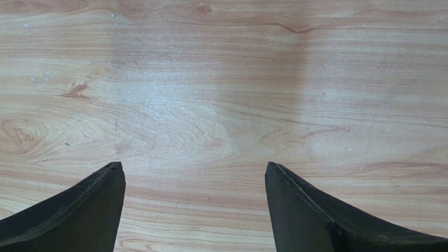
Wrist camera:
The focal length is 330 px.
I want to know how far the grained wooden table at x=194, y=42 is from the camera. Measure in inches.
8.6

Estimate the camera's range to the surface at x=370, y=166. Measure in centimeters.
22.8

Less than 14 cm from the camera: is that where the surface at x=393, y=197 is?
No

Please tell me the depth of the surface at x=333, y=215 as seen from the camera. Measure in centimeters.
8.7

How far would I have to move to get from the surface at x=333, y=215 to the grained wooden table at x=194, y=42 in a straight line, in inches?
6.3

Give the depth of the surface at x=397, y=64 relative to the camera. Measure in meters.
0.209

